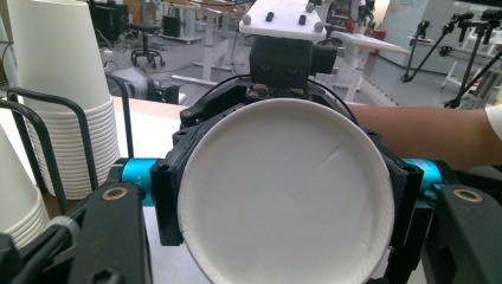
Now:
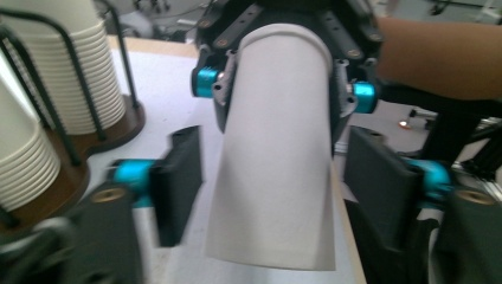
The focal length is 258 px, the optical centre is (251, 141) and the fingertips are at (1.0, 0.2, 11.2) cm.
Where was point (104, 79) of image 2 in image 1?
[108, 148]
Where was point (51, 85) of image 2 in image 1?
[58, 155]
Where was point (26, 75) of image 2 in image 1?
[37, 145]
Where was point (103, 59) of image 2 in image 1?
[109, 130]
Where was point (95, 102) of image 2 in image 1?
[96, 169]
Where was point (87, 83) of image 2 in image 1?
[92, 152]
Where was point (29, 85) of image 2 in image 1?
[35, 152]
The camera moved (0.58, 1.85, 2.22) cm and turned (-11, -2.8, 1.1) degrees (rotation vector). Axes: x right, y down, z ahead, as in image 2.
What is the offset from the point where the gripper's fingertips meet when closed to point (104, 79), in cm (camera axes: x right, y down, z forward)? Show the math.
Match in image 1: (108, 148)
Lens distortion: small
Corrected for the turn = (108, 148) rotated by (11, 2.8, -1.1) degrees = (122, 101)
Disparity in y = 101 − 79 = 22 px
Pixels from centre = 101 − 141 = -40 px
Depth = (focal length × move down − pixels from centre × move ahead) / disparity = (258 × 1.85 − (-40) × 2.22) / 22 = (477.3 − (-88.8)) / 22 = 566.1 / 22 = 25.7 cm
Right of the camera = (x − centre x) × depth / focal length = (104 − 251) × 25.7 / 258 = -14.6 cm
Down from the camera = (y − centre y) × depth / focal length = (79 − 141) × 25.7 / 258 = -6.2 cm
Offset = (right, down, depth) − fingertips = (-14.6, -6.2, 25.7) − (1.0, 0.2, 11.2) = (-15.6, -6.4, 14.5) cm
Would closing now pinch that exact spot? no
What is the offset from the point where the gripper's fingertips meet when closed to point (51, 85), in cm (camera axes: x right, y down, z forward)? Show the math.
Match in image 1: (58, 155)
Lens distortion: small
Corrected for the turn = (58, 155) rotated by (11, 2.8, -1.1) degrees = (76, 109)
Disparity in x = 76 − 51 = 25 px
Pixels from centre = 76 − 251 = -175 px
Depth = (focal length × move right − pixels from centre × move ahead) / disparity = (258 × 0.58 − (-175) × 2.22) / 25 = (149.64 − (-388.5)) / 25 = 538.14 / 25 = 21.5 cm
Right of the camera ≈ -16.8 cm
Down from the camera ≈ -4.8 cm
Offset = (right, down, depth) − fingertips = (-16.8, -4.8, 21.5) − (1.0, 0.2, 11.2) = (-17.8, -5.0, 10.3) cm
Would closing now pinch that exact spot? no
